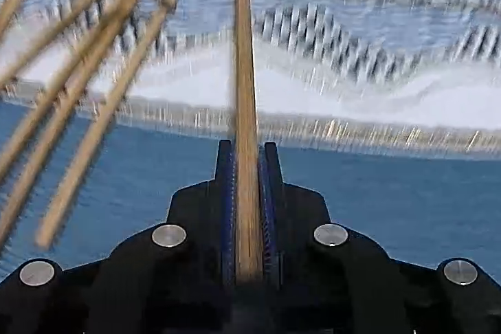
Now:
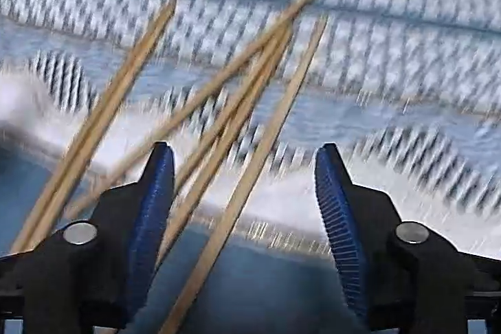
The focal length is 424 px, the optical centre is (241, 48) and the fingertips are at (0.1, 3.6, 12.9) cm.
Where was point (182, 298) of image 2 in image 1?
[67, 182]
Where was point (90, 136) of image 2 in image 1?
out of view
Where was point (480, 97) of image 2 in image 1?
out of view
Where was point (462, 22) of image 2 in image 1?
out of view
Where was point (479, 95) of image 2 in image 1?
out of view
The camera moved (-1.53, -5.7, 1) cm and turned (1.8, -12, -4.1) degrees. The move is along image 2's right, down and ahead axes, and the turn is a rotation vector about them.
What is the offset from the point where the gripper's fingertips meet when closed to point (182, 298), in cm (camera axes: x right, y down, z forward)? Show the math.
Match in image 1: (67, 182)
Lens distortion: too large to triangulate
Depth ~ 17.6 cm
Right of the camera ~ -2.8 cm
Down from the camera ~ 12.0 cm
Offset = (right, down, depth) - fingertips = (-2.8, 12.0, 17.6) - (0.1, 3.6, 12.9) = (-2.9, 8.4, 4.7) cm
Between the fingers? no
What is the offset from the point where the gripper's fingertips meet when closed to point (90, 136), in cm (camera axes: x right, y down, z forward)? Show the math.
Match in image 1: out of view, so can't triangulate
Depth ~ 24.8 cm
Right of the camera ~ -9.4 cm
Down from the camera ~ 5.5 cm
Offset = (right, down, depth) - fingertips = (-9.4, 5.5, 24.8) - (0.1, 3.6, 12.9) = (-9.5, 1.9, 11.9) cm
Between the fingers? no
